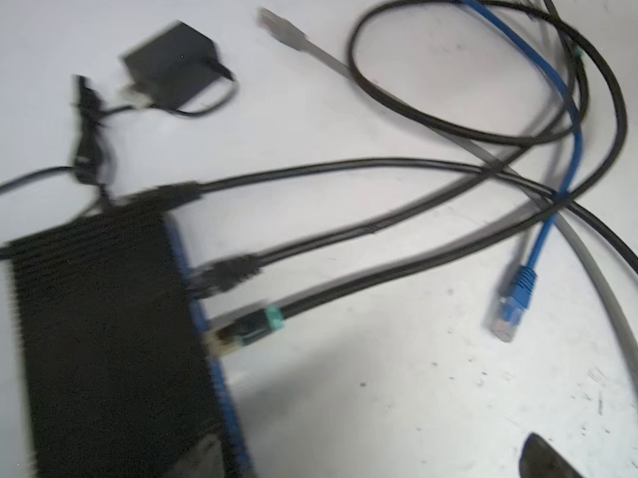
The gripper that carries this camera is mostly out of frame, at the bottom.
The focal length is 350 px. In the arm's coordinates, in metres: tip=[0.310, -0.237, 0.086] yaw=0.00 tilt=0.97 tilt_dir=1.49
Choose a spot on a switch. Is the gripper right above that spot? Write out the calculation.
Switch: at (107, 351)
Going straight down, the gripper lands at: (345, 452)
Error right in the image ~ -0.103 m
Error up in the image ~ 0.036 m
Image right, in the arm's axes = (cos(yaw), sin(yaw)) = (cos(0.00), sin(0.00)) = (1.000, 0.000)
Image up, in the arm's axes = (-sin(yaw), cos(yaw)) = (0.000, 1.000)
Move = error right * image right + error up * image up = -0.103 * (1.000, 0.000) + 0.036 * (0.000, 1.000) = (-0.103, 0.036) m
Target = tip + move = (0.310, -0.237) + (-0.103, 0.036) = (0.207, -0.201) m
Distance to move = sqrt((-0.103)**2 + 0.036**2) = 0.109 m
Lined up (within 0.02 m)? 0.109 >= 0.02, so no
